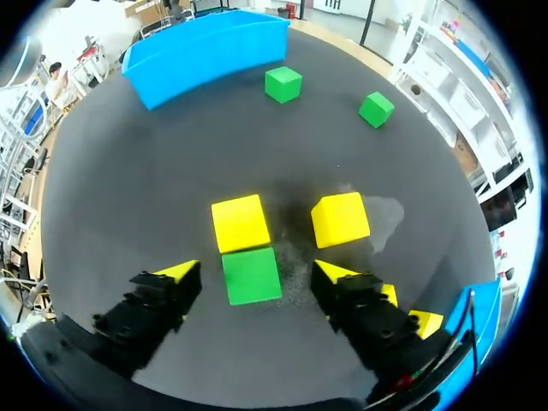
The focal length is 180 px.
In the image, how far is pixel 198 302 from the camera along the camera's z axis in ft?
0.359

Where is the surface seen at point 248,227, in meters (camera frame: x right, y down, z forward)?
(-0.008, 0.015, 0.101)

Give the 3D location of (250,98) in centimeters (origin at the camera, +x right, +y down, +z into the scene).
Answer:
(-1.4, -11.3, 17.9)

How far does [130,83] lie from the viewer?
0.216 metres

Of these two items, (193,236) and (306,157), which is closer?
(193,236)

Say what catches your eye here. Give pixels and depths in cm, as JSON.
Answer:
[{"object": "green cube", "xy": [251, 276], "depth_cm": 9.2}, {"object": "yellow cube", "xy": [239, 223], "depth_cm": 10.2}]

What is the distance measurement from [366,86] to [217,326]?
0.332 m

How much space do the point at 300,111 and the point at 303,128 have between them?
0.025 metres

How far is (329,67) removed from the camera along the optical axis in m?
0.214

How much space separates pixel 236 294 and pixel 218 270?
3.4 centimetres

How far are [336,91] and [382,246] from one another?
0.190 m

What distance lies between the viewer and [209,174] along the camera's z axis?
14.5cm

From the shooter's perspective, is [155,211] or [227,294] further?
[155,211]

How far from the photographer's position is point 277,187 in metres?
0.140

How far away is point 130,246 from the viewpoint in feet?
0.401

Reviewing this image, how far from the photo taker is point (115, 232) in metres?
0.126

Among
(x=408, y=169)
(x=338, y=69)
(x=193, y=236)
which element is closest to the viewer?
(x=193, y=236)

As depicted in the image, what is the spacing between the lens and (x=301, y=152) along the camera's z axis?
15.2 cm
